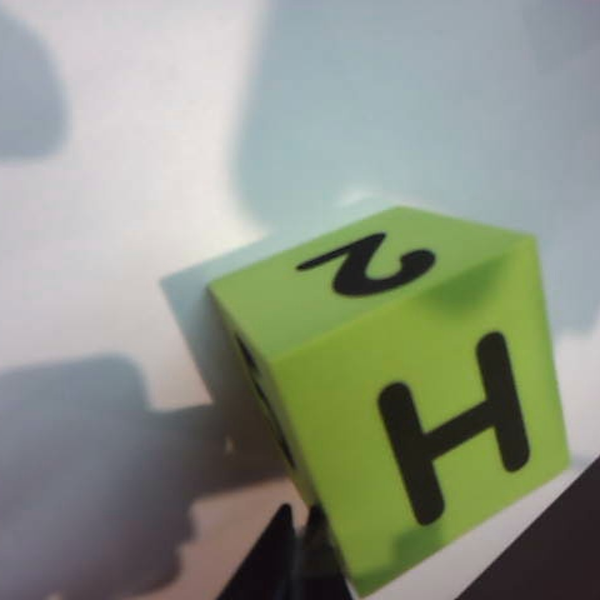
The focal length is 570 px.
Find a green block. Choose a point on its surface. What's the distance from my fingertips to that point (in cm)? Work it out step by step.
Where the fingertips would meet: pixel (297, 528), depth ≈ 9.5 cm
Green block: pixel (390, 334), depth ≈ 8.7 cm
Ahead = object depth - fingertip depth = 8.7 - 9.5 = -0.8 cm
Right of the fingertips ≈ 1.5 cm
Down from the fingertips ≈ -3.3 cm
Total distance = √(ahead² + right² + down²) = √((-0.8)² + 1.5² + (-3.3)²) = 3.7 cm
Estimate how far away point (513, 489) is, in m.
0.107
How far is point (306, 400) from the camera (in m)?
0.085
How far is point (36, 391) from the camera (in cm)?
11.9
